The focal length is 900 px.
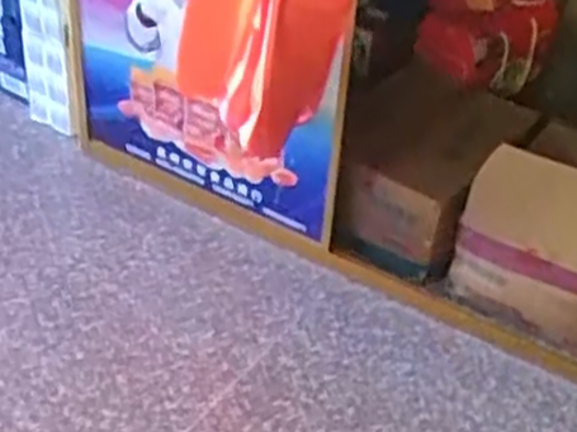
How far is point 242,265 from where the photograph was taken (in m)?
1.603

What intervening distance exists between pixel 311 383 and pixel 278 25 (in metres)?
0.539

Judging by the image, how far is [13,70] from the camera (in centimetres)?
207.5

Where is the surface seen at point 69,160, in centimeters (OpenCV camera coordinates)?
(-44.8, -11.4, 186.0)

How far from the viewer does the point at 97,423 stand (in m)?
1.292

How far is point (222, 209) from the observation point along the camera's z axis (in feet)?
5.631

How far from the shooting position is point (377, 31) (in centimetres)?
217.3

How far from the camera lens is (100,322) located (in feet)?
4.795

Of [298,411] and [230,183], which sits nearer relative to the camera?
[298,411]

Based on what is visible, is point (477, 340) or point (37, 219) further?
point (37, 219)

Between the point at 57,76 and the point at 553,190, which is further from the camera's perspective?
the point at 57,76

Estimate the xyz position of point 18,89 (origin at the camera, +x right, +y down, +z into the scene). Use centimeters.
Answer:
(-61.3, -28.9, 206.8)

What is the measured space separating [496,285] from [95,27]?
34.03 inches

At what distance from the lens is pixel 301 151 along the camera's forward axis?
1529mm

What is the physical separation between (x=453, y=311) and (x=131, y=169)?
2.289 feet

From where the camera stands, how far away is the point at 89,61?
5.811ft

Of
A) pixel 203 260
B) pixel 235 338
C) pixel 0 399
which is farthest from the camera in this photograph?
pixel 203 260

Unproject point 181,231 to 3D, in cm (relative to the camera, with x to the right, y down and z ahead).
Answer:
(-19.5, 2.8, 166.7)

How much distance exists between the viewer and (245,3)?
1375 millimetres

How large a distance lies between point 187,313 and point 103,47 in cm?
57.2

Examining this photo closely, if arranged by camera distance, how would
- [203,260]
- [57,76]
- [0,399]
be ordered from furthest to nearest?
[57,76] > [203,260] > [0,399]

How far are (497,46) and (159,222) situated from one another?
3.038 ft

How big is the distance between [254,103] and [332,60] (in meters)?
0.145
